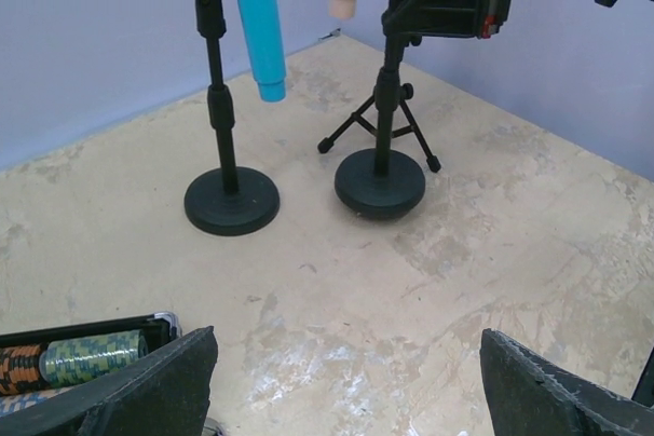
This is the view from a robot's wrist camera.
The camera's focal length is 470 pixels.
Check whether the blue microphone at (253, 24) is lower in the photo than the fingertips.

No.

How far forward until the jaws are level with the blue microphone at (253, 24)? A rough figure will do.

Estimated 32 cm.

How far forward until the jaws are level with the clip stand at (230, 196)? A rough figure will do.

Estimated 34 cm.

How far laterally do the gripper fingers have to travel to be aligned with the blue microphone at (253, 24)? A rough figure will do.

Should be 9 cm left.

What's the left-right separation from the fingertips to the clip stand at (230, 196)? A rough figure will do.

Approximately 16 cm left.

